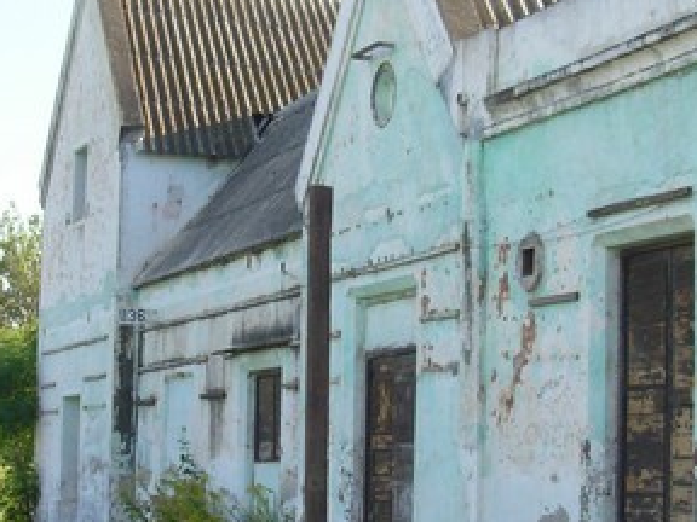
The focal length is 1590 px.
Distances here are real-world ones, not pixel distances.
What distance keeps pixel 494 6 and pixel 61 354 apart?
1409cm

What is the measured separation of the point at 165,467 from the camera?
21331 millimetres

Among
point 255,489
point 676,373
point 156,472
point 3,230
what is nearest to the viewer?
point 676,373

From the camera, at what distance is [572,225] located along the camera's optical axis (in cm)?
1178

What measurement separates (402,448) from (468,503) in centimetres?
177

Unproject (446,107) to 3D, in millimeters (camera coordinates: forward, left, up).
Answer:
(13887, -847, 1324)

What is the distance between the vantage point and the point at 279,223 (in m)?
18.3

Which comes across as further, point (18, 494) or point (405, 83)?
point (18, 494)

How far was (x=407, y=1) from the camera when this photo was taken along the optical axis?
14.7 metres

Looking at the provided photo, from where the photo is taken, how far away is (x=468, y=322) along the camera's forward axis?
13062 millimetres

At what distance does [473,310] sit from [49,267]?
52.3ft

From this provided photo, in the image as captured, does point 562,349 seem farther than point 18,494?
No

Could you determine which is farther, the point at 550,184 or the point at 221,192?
the point at 221,192

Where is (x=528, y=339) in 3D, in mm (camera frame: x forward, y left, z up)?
(12237, -1388, -607)

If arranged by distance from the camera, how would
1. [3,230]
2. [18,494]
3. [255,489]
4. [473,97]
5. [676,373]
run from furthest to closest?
[3,230] > [18,494] > [255,489] > [473,97] > [676,373]

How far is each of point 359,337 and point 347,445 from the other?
1.07 meters

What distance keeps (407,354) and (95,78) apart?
40.7ft

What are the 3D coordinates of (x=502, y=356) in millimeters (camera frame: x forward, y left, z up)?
(12616, -1221, -761)

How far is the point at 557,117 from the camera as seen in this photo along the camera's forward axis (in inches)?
478

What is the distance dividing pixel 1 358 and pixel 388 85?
17.0 metres

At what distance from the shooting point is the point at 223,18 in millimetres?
26133

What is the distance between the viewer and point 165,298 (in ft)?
72.2

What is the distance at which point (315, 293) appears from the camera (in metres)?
8.64
